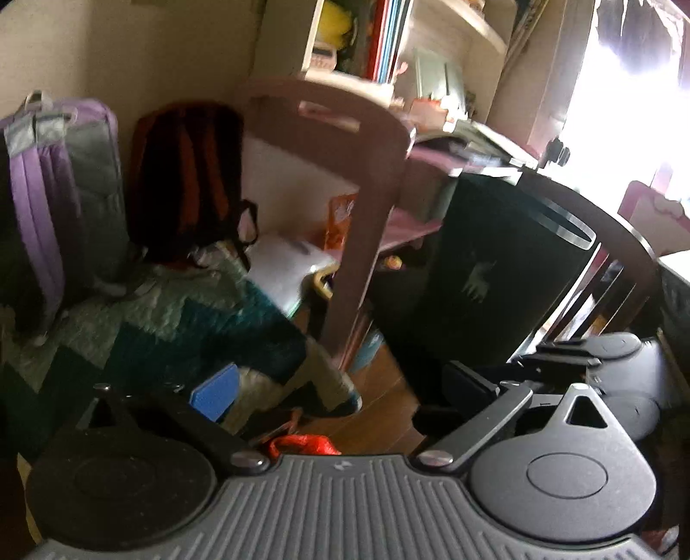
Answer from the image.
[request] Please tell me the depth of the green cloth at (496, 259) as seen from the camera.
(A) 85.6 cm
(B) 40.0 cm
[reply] (B) 40.0 cm
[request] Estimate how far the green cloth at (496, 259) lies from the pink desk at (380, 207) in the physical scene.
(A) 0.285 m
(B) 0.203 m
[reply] (B) 0.203 m
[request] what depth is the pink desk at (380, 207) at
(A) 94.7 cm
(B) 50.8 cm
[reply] (B) 50.8 cm
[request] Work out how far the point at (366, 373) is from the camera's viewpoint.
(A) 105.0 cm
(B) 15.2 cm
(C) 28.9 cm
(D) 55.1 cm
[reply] (A) 105.0 cm
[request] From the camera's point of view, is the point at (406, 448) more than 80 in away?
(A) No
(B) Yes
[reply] (A) No
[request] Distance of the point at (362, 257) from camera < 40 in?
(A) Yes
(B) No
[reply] (A) Yes
